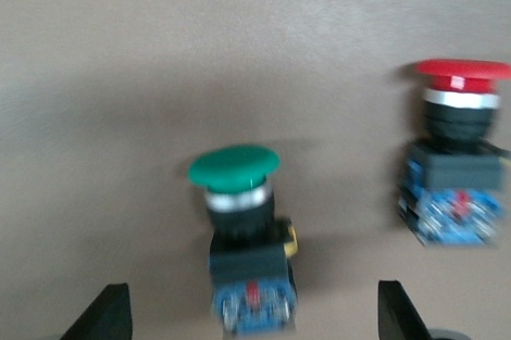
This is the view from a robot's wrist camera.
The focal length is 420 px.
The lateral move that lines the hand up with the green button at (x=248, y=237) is 3mm left.
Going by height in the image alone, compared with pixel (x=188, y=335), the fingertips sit higher.
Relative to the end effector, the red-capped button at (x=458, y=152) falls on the right.
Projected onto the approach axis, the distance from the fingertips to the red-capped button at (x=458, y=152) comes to 18mm.
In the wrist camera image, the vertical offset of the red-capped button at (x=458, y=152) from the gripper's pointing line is 51mm up.
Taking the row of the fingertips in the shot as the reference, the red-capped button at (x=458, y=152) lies above it.
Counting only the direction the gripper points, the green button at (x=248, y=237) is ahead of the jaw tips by 19mm.
